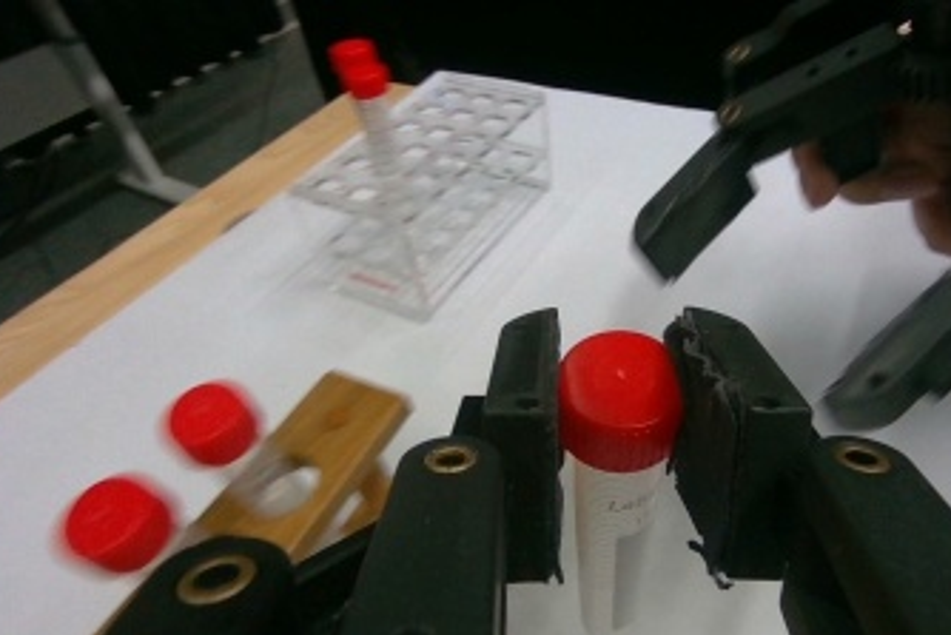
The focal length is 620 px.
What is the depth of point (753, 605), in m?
0.243
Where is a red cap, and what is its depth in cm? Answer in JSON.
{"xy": [622, 397], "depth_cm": 8.5}
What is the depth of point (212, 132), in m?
1.872
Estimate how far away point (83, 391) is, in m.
0.342
